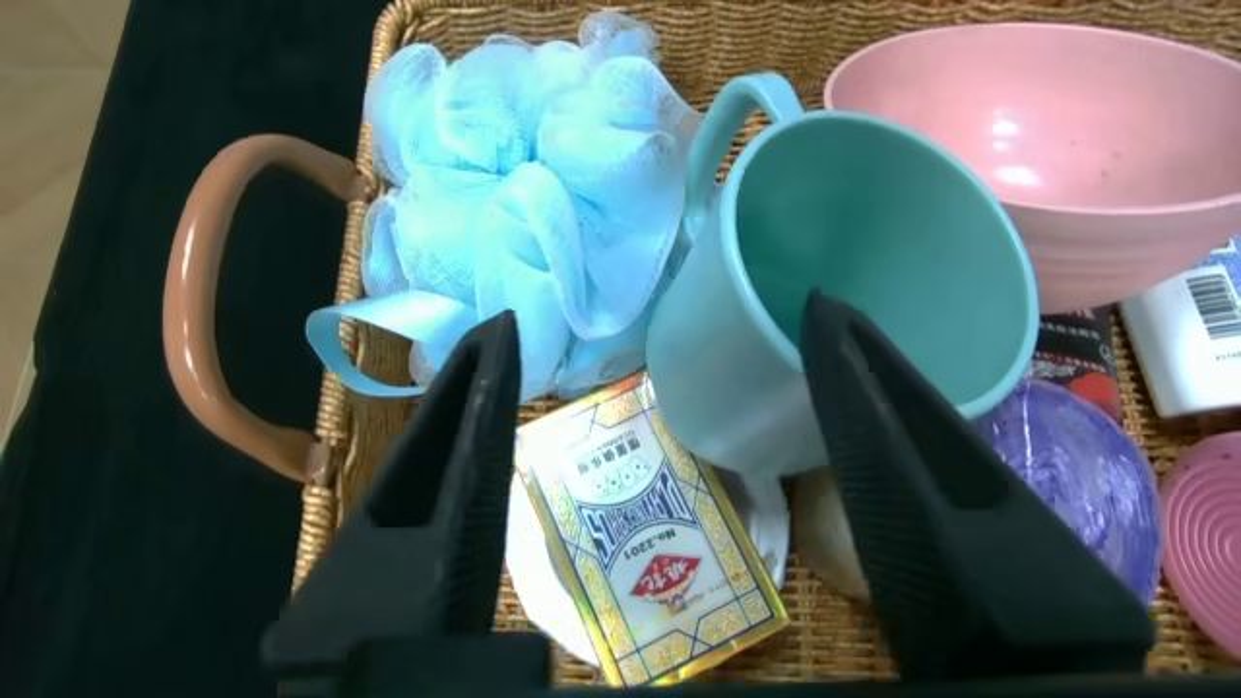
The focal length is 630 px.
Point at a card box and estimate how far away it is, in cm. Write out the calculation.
Position in the image: (650, 534)
Edge pixels: (561, 574), (724, 493)
Apparent size = √((724 − 561)² + (574 − 493)²) = 182 px
True size ≈ 6.1 cm
Depth = focal length × true size ÷ apparent size = 630 × 6.1 ÷ 182 = 21.1 cm
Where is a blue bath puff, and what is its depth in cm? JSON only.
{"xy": [505, 175], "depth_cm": 20.3}
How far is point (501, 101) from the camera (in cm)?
20.5
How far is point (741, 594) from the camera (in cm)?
20.2
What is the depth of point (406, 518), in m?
0.080
